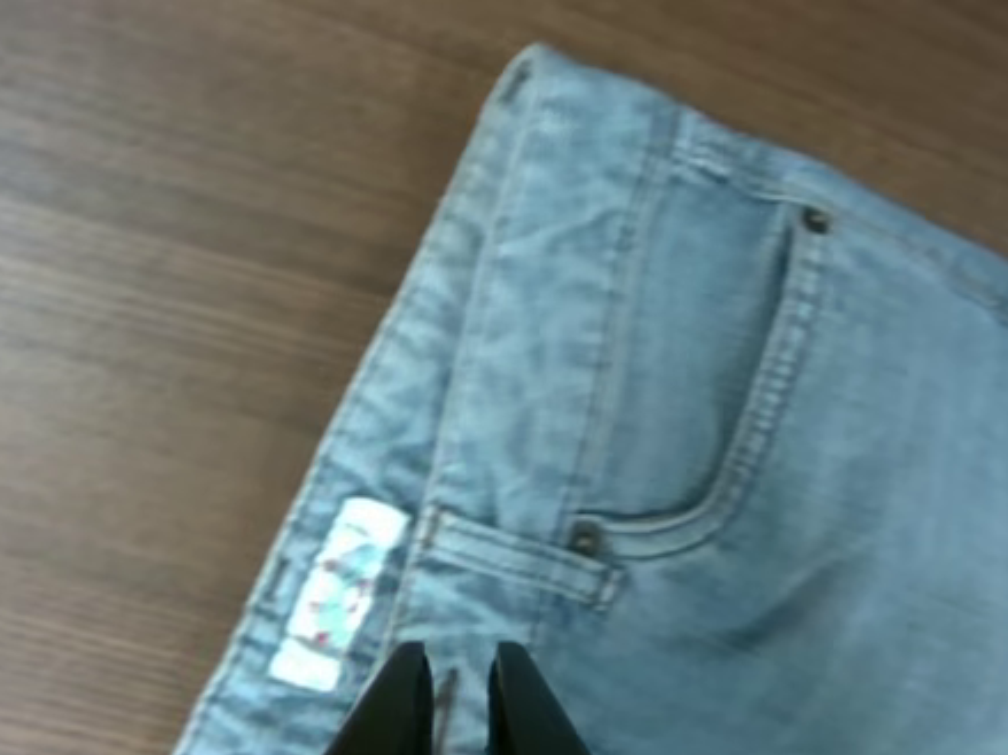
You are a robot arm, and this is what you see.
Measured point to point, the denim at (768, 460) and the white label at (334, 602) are 13 cm apart.
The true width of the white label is 2 cm.
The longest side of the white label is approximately 5 cm.
